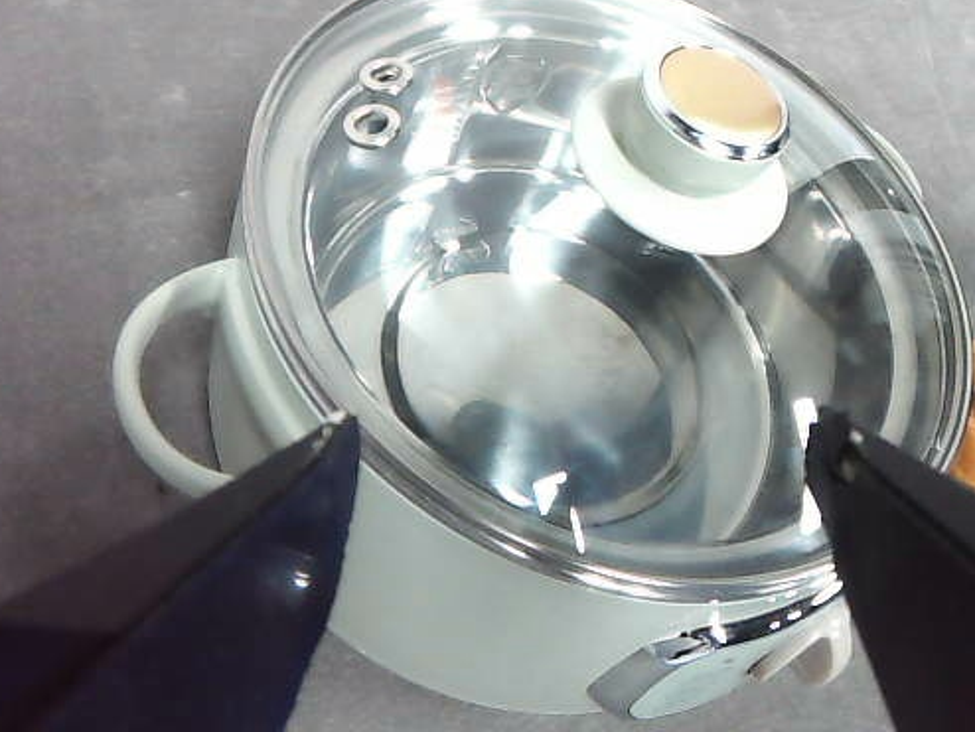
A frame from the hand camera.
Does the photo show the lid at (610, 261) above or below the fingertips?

Above.

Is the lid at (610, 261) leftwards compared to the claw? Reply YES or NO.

NO.

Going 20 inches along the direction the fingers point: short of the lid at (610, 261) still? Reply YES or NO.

NO.

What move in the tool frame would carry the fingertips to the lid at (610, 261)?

0.5 inches right; 2.9 inches down; 10.7 inches forward.

